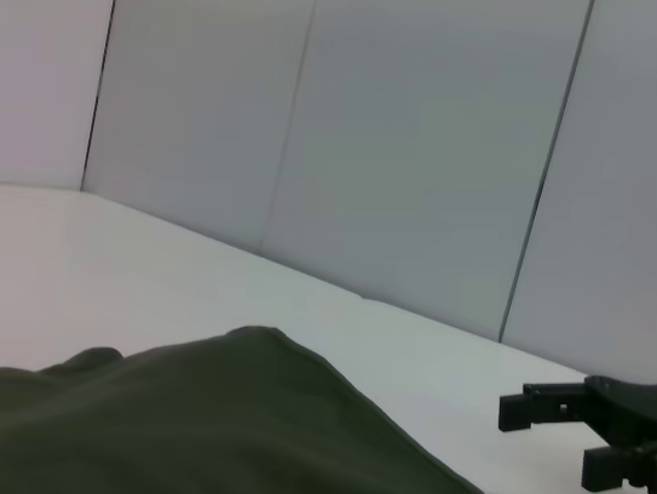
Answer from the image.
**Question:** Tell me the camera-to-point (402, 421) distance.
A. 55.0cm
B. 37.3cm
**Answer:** A

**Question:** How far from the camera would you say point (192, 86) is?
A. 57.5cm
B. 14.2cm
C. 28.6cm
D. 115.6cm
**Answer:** D

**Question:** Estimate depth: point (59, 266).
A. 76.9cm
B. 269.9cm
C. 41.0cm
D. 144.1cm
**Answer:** A

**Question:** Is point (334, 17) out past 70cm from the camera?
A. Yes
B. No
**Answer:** A

